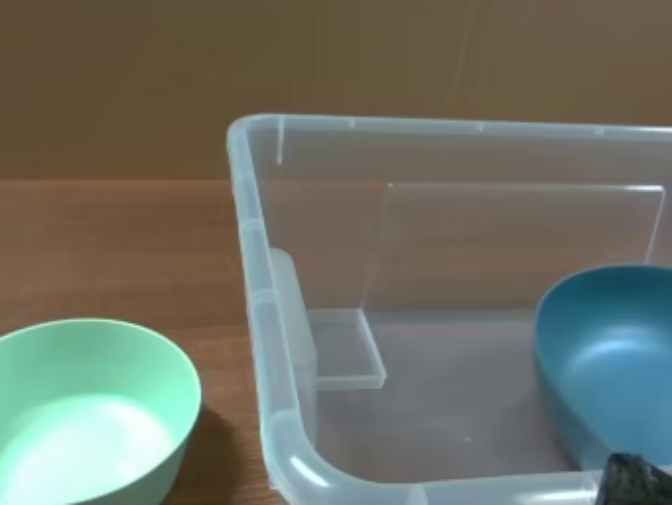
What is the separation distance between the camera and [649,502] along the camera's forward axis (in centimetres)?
8.4

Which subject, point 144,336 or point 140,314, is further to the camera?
point 140,314

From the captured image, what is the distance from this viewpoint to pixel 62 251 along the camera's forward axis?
0.474 meters

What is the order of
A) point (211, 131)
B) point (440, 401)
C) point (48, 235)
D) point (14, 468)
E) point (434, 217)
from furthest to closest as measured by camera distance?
point (211, 131)
point (48, 235)
point (434, 217)
point (440, 401)
point (14, 468)

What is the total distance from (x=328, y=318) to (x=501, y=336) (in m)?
0.115

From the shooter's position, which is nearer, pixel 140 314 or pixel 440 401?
pixel 440 401

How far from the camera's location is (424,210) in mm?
403

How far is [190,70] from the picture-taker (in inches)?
21.74

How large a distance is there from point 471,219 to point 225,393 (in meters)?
0.187

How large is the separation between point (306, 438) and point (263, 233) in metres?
0.109

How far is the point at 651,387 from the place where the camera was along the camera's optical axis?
372 millimetres

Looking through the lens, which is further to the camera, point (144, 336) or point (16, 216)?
point (16, 216)

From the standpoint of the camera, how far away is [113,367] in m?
0.334

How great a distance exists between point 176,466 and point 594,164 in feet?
1.000

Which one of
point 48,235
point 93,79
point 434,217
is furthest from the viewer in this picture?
point 93,79

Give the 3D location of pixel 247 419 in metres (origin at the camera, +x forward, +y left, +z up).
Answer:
(0.343, 0.048, -0.090)

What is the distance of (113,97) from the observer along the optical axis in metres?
0.551

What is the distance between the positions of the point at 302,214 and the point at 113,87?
0.265 m

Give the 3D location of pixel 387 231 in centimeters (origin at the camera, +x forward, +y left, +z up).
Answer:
(40.5, -3.1, 1.3)

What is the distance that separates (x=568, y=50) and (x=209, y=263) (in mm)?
394

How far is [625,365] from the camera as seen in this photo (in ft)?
1.241

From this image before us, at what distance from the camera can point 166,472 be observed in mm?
266

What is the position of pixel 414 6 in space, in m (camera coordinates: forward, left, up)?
(0.564, -0.068, 0.214)
